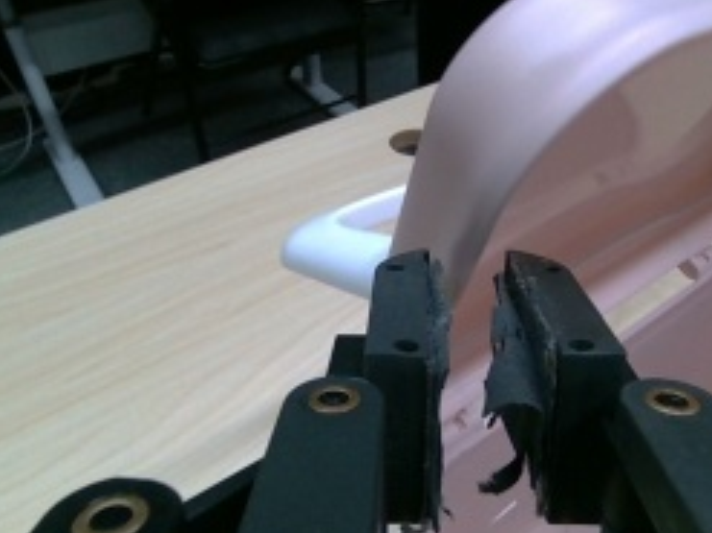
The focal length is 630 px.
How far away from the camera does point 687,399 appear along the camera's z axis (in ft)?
0.222

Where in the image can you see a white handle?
[344, 234]

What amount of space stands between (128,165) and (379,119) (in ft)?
4.261

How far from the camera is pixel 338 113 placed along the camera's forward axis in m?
1.903

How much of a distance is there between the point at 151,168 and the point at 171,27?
545 millimetres

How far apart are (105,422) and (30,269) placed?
168 mm

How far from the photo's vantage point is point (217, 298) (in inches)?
17.80

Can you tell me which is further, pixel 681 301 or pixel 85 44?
pixel 85 44

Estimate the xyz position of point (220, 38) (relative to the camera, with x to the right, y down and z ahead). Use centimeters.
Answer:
(-27.4, -46.6, 131.7)

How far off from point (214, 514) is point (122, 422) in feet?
1.117

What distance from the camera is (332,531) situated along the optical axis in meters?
0.054

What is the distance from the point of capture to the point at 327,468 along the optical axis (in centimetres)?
6.1

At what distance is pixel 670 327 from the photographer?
0.867 ft

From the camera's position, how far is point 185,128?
189.6cm

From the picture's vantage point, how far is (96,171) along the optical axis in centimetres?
174.8

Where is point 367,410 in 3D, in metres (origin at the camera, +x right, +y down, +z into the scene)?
(0.001, 0.016, 0.069)

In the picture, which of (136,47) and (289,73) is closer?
(136,47)
